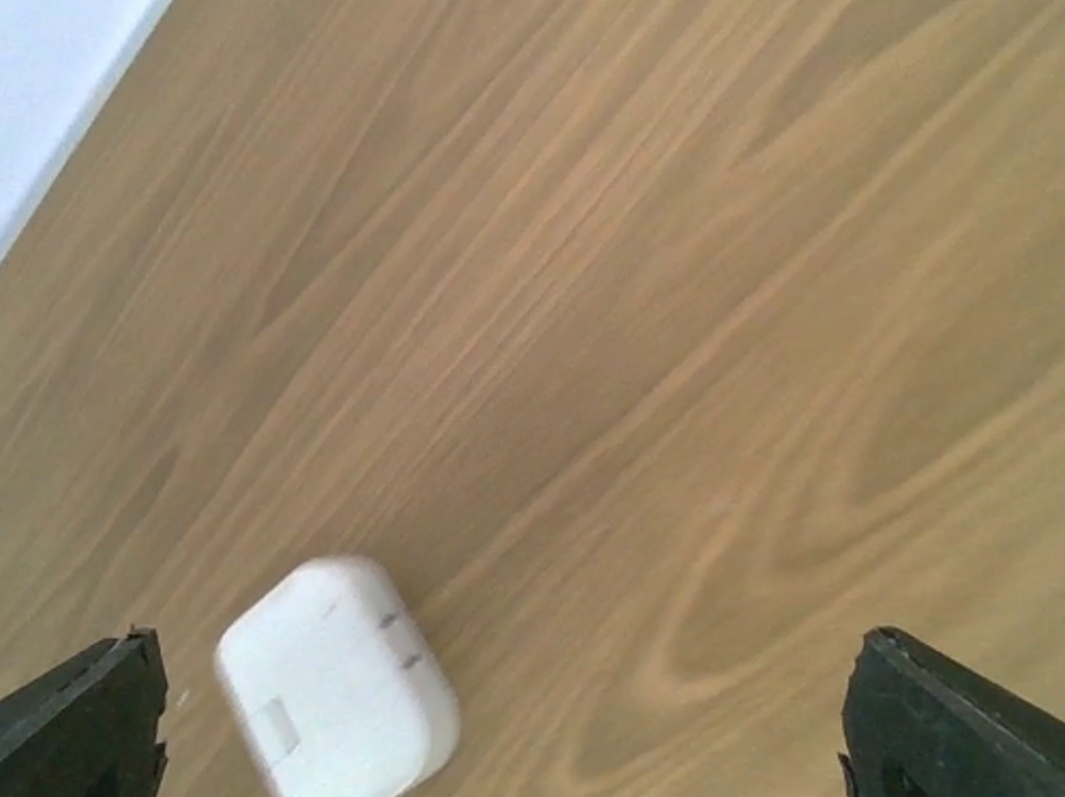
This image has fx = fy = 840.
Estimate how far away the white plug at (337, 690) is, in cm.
22.6
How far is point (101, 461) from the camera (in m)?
0.297
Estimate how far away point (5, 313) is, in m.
0.333
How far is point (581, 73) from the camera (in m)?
0.231
